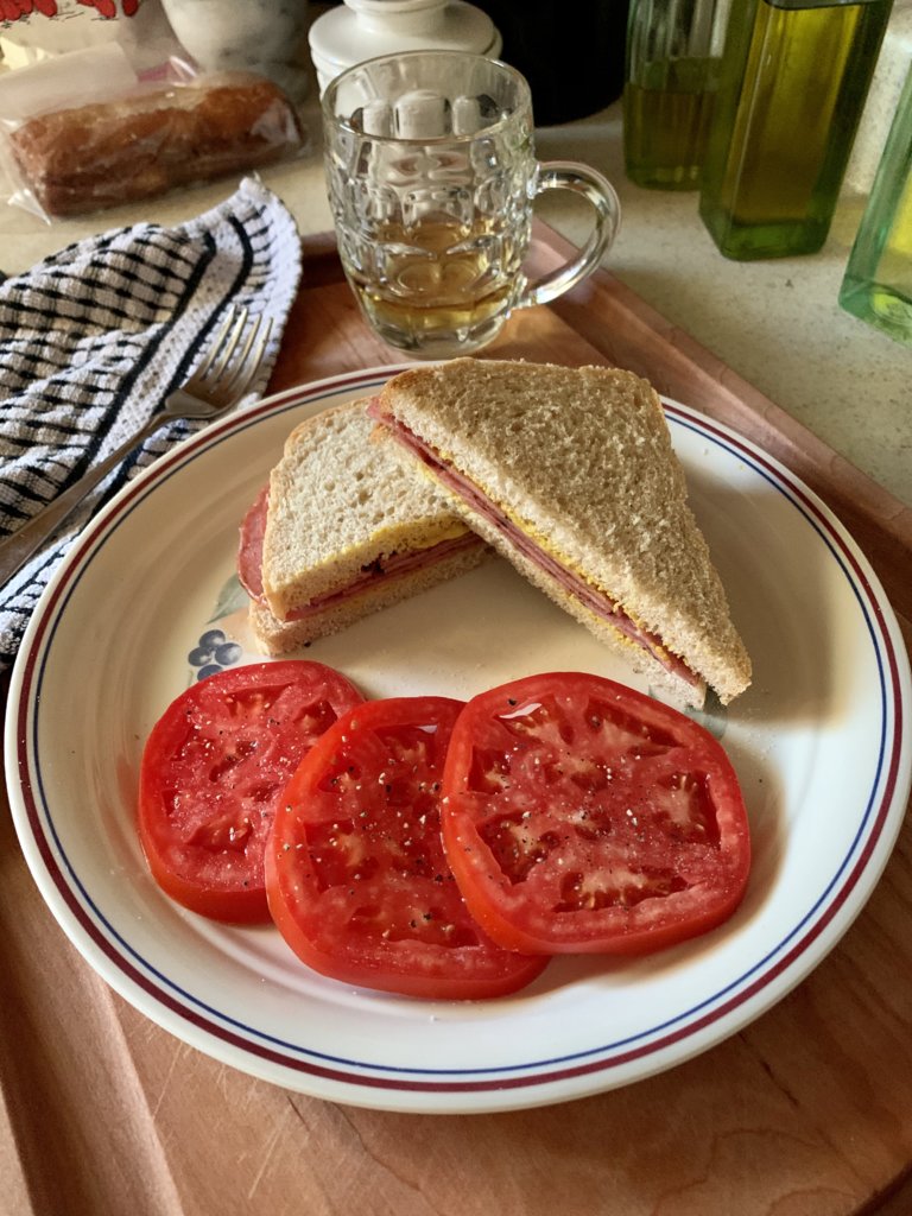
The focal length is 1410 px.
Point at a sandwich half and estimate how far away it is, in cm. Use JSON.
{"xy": [578, 505], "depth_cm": 47.5}
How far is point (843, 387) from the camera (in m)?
0.57
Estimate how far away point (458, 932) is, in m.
0.40
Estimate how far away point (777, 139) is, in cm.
56.8
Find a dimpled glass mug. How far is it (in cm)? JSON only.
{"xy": [444, 197], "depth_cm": 54.0}
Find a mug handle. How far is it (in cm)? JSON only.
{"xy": [596, 238], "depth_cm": 56.5}
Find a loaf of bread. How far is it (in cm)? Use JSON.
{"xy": [153, 143], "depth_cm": 66.2}
